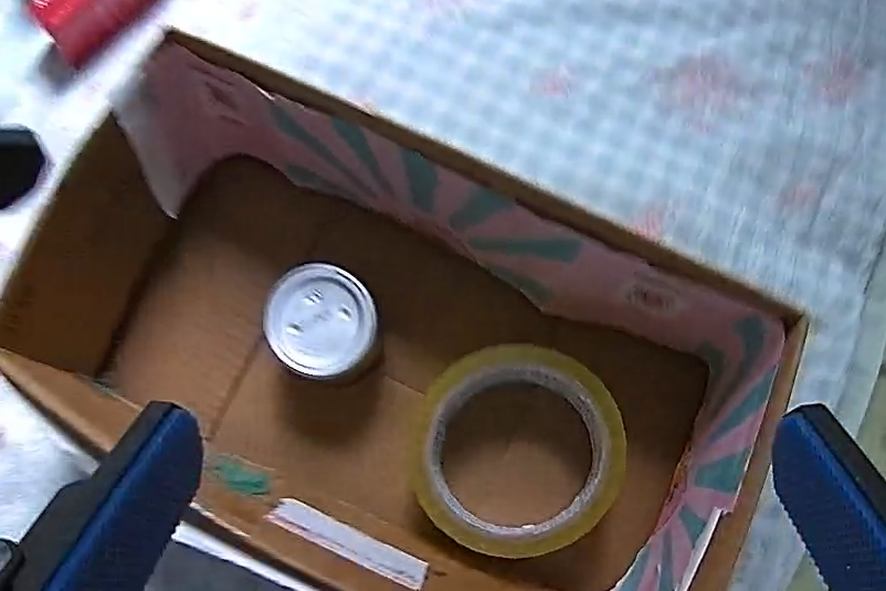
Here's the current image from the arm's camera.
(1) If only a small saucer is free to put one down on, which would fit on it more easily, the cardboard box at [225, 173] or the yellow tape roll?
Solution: The yellow tape roll
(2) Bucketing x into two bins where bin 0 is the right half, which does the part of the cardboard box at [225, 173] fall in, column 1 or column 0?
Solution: Column 1
